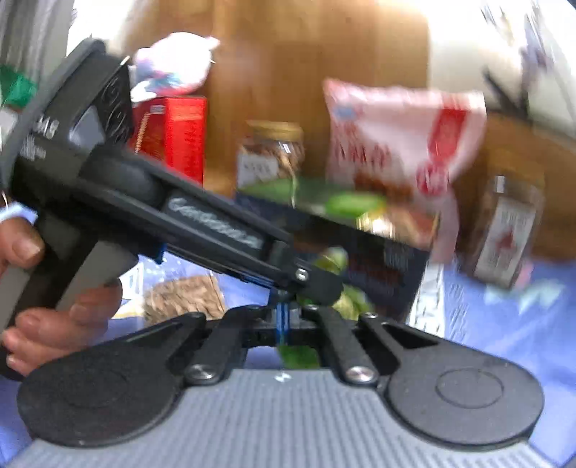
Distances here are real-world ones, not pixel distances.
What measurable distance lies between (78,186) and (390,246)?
0.203 metres

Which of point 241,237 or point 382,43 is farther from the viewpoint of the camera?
point 382,43

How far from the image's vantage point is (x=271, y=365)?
178 mm

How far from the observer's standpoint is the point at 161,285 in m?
0.244

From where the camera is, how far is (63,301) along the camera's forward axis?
9.0 cm

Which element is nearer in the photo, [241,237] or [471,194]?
[241,237]

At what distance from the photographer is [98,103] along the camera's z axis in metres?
0.092

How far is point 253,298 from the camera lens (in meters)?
0.252

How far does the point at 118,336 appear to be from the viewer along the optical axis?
7.11 inches

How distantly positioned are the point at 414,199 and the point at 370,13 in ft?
1.022

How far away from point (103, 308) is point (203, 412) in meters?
0.094

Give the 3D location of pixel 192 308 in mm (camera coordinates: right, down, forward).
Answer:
(-77, 64, 214)

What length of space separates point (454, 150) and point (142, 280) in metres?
0.406

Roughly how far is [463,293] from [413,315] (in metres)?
0.096

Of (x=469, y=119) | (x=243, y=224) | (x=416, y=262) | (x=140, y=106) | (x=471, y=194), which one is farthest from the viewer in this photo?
(x=140, y=106)

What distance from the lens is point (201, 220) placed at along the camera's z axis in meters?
0.090

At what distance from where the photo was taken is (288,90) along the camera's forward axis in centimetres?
42.1

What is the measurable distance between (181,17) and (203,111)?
283 millimetres

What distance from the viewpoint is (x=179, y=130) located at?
0.429 meters

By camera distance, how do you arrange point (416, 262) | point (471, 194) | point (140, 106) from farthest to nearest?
1. point (140, 106)
2. point (471, 194)
3. point (416, 262)

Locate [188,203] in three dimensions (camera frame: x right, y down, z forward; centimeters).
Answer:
(-3.2, -1.0, 8.7)

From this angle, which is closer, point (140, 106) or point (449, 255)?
point (449, 255)

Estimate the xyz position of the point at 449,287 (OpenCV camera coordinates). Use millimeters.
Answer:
(210, 69, 285)
